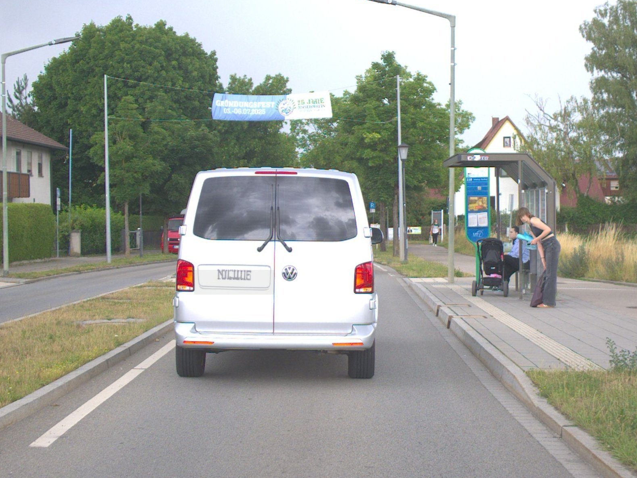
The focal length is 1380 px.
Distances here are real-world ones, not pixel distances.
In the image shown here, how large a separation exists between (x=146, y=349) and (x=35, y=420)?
5.17 metres

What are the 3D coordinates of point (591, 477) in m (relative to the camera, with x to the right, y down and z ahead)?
(1.62, 1.41, 8.19)

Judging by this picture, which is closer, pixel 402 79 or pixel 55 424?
pixel 55 424

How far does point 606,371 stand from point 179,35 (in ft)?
227

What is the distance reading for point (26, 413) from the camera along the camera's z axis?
1001 cm

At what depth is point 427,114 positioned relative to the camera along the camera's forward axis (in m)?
55.6

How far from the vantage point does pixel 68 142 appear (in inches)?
2985

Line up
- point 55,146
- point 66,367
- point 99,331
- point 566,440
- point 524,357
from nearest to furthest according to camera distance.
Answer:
point 566,440 < point 66,367 < point 524,357 < point 99,331 < point 55,146

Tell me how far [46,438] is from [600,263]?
30.4 meters

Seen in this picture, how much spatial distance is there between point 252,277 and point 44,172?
63018 millimetres

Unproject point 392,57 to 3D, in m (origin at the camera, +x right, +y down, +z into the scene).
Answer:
(3.02, -7.31, 56.17)

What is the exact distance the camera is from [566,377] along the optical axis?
461 inches

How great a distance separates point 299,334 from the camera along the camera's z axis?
1189cm

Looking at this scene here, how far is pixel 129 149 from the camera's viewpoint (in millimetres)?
54133

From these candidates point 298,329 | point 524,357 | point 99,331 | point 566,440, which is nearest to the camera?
point 566,440

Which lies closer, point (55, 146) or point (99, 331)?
point (99, 331)

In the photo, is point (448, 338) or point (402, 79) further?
point (402, 79)

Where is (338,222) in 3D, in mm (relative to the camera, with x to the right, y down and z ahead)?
(170, -145, 11837)

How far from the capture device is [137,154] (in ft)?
178

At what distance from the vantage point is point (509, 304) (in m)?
23.0

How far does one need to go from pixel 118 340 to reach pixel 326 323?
179 inches

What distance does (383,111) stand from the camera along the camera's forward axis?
178 ft

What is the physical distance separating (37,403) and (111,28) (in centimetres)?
7078
